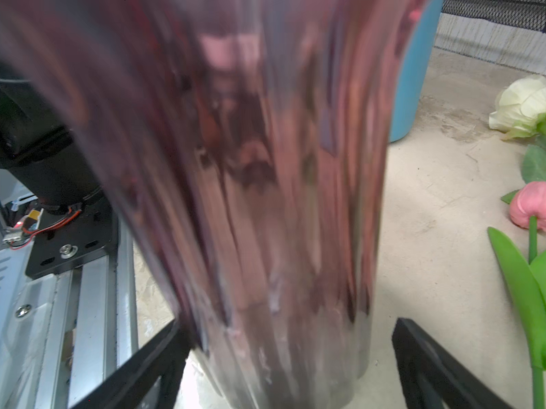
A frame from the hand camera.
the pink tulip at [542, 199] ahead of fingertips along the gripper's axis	11.6 cm
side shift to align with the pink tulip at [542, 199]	Right 21.3 cm
